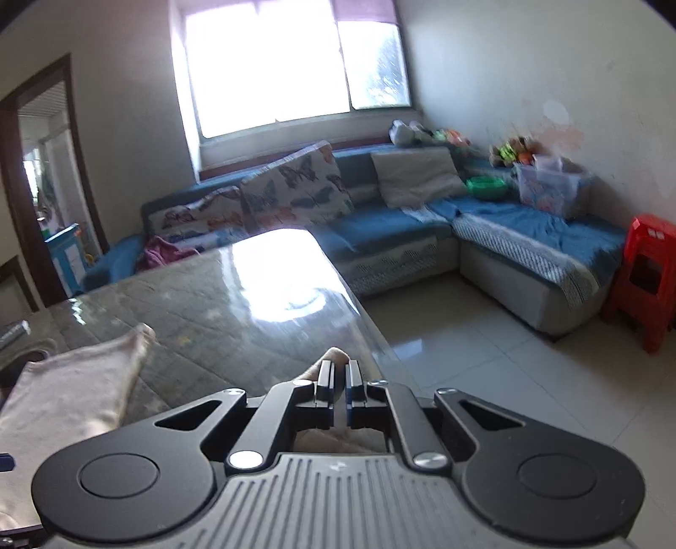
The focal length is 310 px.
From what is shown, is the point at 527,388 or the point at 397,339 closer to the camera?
the point at 527,388

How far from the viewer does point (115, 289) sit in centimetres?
53.6

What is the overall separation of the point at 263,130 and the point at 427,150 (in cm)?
134.1

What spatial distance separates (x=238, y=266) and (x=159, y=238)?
1.299 metres

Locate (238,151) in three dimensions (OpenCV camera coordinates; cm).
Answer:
(-81.7, -116.7, 231.2)

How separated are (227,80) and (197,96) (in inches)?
11.60

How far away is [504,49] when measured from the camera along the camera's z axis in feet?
4.514

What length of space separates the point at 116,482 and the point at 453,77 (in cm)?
281.2

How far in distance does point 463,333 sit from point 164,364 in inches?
47.76

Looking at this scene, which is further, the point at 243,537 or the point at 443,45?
the point at 443,45

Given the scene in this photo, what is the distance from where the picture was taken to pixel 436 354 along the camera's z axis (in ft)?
3.903

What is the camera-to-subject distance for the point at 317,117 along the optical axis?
2.439 meters

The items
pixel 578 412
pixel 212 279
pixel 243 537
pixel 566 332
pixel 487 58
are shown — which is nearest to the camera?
pixel 243 537

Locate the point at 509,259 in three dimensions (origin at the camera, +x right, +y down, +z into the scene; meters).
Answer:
(0.730, -0.143, 1.191)

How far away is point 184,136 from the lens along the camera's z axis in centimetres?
168.8

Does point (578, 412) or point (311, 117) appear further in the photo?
point (311, 117)

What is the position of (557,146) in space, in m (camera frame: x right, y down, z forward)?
(1.298, -0.867, 1.367)

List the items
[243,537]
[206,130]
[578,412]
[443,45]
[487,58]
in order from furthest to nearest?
[206,130] > [443,45] > [487,58] > [578,412] > [243,537]

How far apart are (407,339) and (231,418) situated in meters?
1.274

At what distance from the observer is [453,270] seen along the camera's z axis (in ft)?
5.349

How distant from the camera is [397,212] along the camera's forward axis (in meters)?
1.749

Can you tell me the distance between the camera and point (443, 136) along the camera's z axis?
2127 mm

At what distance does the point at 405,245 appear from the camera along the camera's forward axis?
1493mm
